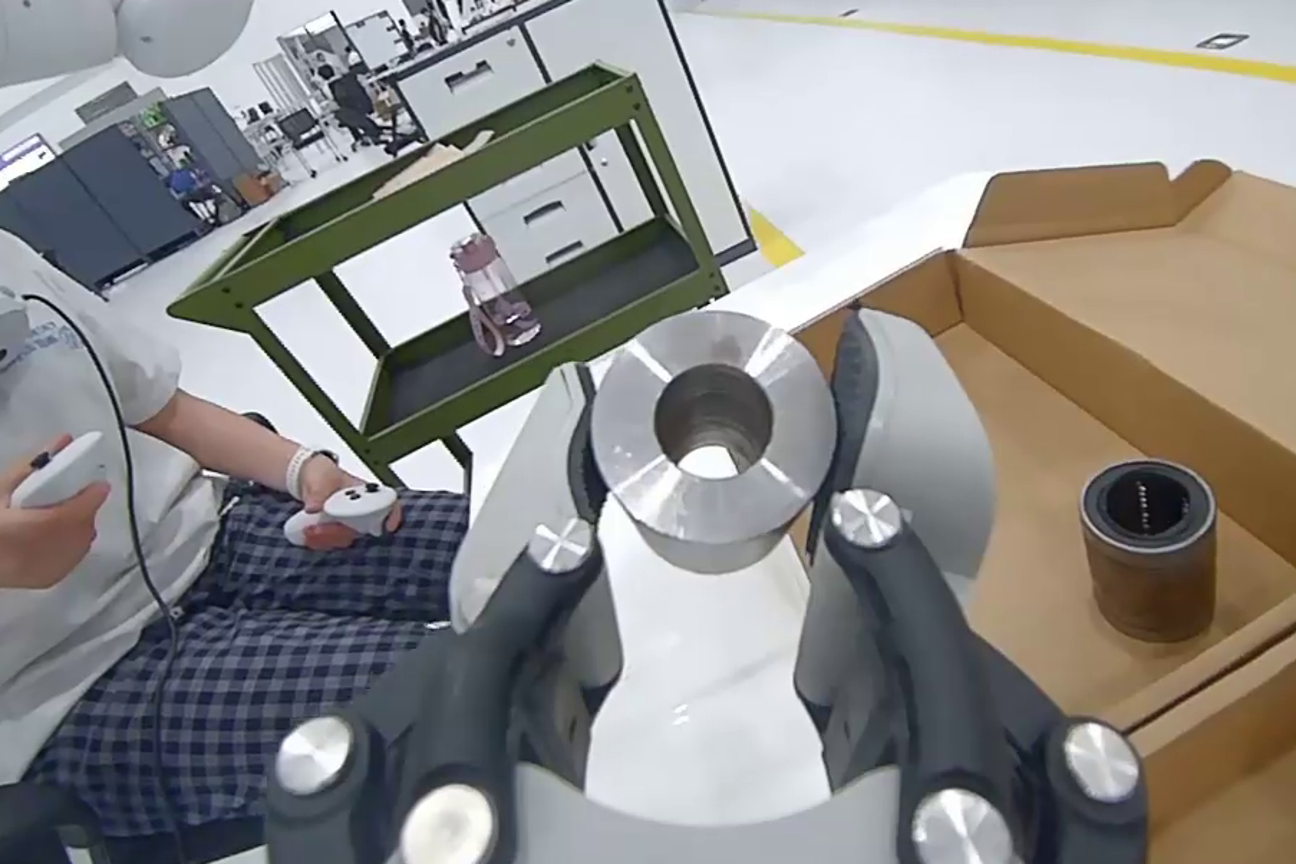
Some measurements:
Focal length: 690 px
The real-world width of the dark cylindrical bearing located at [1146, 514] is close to 2 in.
